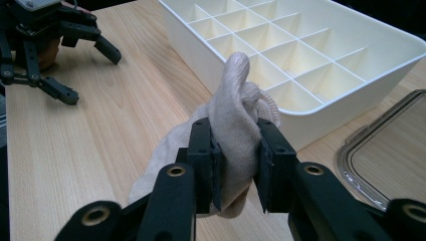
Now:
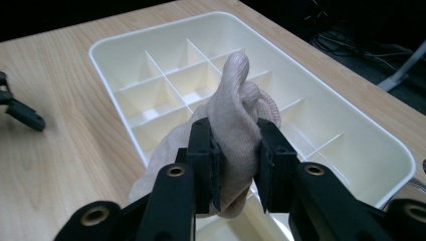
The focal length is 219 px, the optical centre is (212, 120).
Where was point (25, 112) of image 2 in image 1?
[108, 45]
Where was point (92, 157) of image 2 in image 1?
[157, 79]
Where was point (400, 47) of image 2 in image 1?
out of view
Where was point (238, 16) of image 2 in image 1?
out of view
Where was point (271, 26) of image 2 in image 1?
out of view
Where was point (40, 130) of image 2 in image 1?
[115, 63]
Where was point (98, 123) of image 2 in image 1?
[159, 59]
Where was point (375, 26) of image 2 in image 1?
[406, 13]
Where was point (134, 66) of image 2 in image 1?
[185, 17]
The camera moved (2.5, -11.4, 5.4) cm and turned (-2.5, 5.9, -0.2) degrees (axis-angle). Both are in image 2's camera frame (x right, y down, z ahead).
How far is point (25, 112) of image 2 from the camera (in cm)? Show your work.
Same point in image 1: (108, 45)
Lens distortion: small
Without the rotation = (108, 45) rotated by (2.5, -5.9, 0.2) degrees = (77, 29)
Shift in y = 29 - 112 = -83 px
Pixels from centre = 29 - 120 = -91 px
Depth = (focal length * move down - pixels from centre * move ahead) / shift = (219 * (-11.4) - (-91) * 5.4) / (-83) = (-2496.6 - (-491.4)) / (-83) = -2005.2 / (-83) = 24.2 cm
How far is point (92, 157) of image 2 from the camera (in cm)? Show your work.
Same point in image 1: (157, 79)
Lens distortion: small
Without the rotation = (157, 79) rotated by (2.5, -5.9, 0.2) degrees = (132, 67)
Shift in y = 67 - 157 = -90 px
Pixels from centre = 67 - 120 = -53 px
Depth = (focal length * move down - pixels from centre * move ahead) / shift = (219 * (-11.4) - (-53) * 5.4) / (-90) = (-2496.6 - (-286.2)) / (-90) = -2210.4 / (-90) = 24.6 cm
